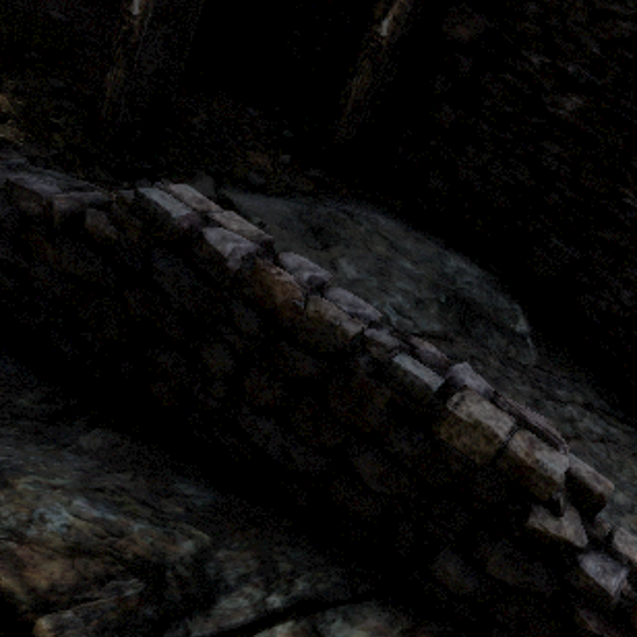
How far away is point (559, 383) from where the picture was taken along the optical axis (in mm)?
4355

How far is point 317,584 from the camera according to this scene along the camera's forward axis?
227 cm

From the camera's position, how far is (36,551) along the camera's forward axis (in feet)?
6.74

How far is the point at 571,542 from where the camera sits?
195cm

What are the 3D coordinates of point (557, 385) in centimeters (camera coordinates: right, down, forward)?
(166, 47, 431)

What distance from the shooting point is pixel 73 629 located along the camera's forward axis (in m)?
1.91

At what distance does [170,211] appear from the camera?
2513mm

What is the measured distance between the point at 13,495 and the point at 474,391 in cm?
146

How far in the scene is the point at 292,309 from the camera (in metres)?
2.34

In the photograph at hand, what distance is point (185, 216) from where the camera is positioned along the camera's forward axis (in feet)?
8.33

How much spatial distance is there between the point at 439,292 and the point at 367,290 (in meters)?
0.63

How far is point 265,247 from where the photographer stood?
2.58m

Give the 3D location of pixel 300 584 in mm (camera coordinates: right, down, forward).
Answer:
(-44, 918, 2262)

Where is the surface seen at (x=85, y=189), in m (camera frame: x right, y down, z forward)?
(-1.13, -0.64, 3.78)
